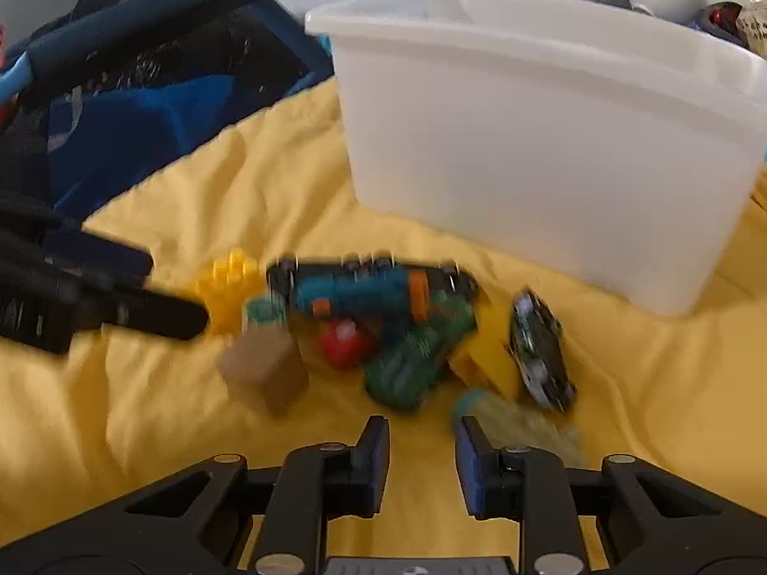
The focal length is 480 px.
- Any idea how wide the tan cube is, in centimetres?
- 3.7 centimeters
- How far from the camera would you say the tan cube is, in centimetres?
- 18.6 centimeters
